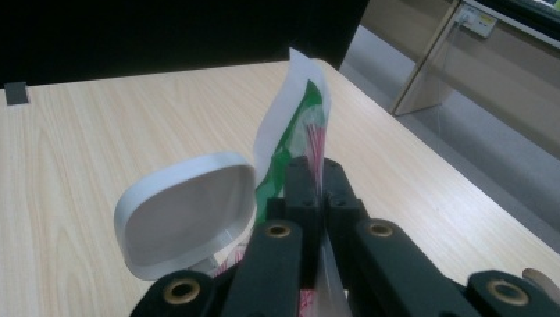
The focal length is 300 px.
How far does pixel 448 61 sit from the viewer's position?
1531mm

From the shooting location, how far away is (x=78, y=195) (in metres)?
0.308

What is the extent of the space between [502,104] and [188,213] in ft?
5.507

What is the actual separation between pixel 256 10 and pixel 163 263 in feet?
2.954

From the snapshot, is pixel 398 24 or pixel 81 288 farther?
pixel 398 24

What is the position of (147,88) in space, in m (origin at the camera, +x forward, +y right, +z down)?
(0.454, -0.198, -0.105)

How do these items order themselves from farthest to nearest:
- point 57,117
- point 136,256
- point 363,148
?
point 363,148, point 57,117, point 136,256

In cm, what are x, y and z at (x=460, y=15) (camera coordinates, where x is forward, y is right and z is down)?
(138.9, 83.9, -66.2)

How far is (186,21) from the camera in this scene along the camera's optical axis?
2.598 feet

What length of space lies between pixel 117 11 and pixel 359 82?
1.643m

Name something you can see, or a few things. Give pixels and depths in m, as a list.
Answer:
- wooden table [92,141]: 0.360 m
- white lid [185,214]: 0.155 m

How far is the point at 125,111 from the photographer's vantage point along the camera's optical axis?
0.408 m

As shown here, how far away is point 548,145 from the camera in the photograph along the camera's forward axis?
1307 millimetres

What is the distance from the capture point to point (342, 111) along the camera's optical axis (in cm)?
54.0

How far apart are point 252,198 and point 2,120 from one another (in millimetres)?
357

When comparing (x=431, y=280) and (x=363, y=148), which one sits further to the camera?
(x=363, y=148)

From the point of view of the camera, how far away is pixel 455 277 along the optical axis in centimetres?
34.7

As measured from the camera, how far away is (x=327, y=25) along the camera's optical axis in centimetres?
121.8
